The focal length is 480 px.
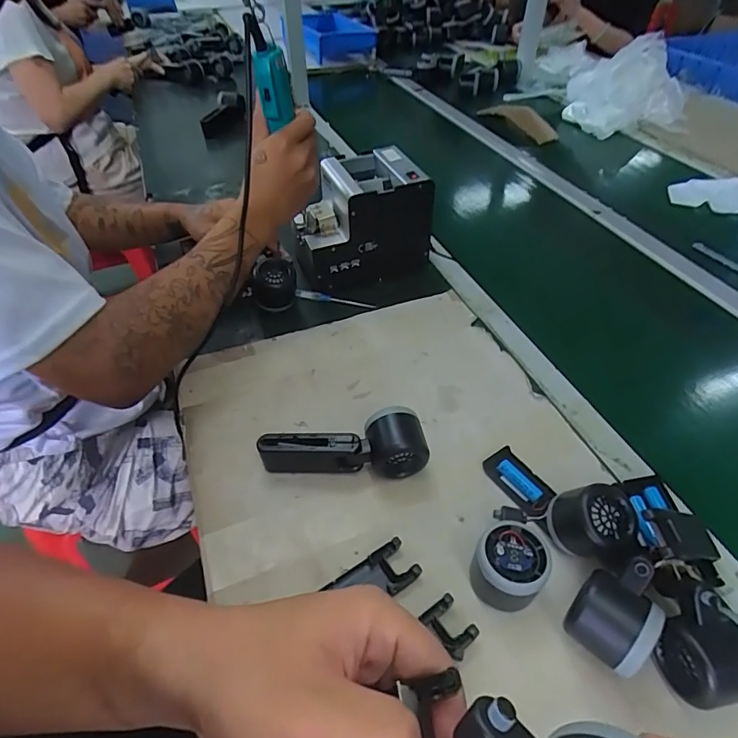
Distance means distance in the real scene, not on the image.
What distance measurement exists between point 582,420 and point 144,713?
48.3 centimetres

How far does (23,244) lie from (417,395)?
0.416m

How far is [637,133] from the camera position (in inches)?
45.96

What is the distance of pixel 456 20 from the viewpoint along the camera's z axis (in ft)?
5.731

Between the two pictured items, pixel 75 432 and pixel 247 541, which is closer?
pixel 247 541

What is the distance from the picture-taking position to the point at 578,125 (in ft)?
3.928

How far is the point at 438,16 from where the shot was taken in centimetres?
172.8

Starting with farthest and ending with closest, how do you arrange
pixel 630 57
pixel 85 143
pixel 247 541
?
pixel 85 143
pixel 630 57
pixel 247 541

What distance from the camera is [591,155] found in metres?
1.206

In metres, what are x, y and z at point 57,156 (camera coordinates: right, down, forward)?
(-0.850, -0.581, 1.308)

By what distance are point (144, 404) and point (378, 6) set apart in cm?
180.3

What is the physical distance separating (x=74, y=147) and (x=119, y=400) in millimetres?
1204

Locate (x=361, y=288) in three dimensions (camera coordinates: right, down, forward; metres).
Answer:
(-0.011, -0.119, 0.704)

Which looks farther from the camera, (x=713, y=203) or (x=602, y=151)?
(x=602, y=151)

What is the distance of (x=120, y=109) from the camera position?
4.602 ft

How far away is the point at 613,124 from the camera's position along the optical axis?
3.768ft

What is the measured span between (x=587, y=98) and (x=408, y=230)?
2.808ft

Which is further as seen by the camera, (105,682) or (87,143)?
(87,143)

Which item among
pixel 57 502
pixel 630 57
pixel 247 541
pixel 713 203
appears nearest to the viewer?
pixel 247 541

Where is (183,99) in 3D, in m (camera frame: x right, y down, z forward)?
(-0.546, -0.792, 1.408)

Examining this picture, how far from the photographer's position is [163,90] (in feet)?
4.786

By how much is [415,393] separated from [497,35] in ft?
5.720

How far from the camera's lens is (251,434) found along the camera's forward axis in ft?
1.771
